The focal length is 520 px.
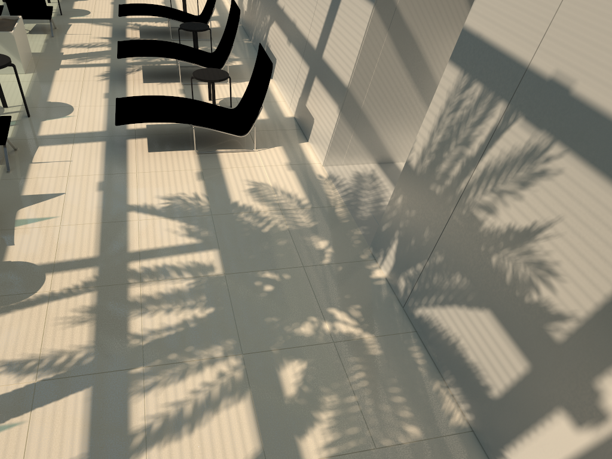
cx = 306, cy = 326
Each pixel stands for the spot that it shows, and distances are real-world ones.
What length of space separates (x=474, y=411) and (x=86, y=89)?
8098 mm

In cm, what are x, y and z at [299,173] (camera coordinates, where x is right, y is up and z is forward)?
(-8, 205, 696)

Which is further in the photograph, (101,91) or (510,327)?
(101,91)

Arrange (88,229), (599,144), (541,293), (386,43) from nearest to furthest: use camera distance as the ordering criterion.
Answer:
1. (599,144)
2. (541,293)
3. (88,229)
4. (386,43)

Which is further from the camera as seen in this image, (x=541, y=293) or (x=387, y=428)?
(x=387, y=428)

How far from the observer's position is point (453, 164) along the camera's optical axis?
4.42 meters

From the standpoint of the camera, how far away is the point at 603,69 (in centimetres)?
311

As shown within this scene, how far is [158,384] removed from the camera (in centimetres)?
418

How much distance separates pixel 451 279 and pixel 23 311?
379 cm

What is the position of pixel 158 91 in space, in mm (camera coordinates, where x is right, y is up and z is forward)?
(-2479, 3944, 8733)

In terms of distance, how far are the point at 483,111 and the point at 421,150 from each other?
2.78 ft

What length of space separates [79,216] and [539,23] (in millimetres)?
4804

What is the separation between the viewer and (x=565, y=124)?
335 cm

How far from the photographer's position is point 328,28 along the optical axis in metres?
7.14

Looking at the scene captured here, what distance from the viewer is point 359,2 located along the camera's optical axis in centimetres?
626

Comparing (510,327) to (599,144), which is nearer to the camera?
(599,144)

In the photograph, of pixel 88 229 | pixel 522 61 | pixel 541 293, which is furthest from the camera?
pixel 88 229

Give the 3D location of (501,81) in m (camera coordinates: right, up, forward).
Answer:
(1.47, 1.84, 3.92)

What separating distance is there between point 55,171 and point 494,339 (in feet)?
18.6

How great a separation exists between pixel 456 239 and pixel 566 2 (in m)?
1.74

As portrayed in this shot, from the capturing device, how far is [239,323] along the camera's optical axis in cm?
476

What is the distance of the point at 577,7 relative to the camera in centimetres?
330

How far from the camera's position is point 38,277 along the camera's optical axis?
5039mm
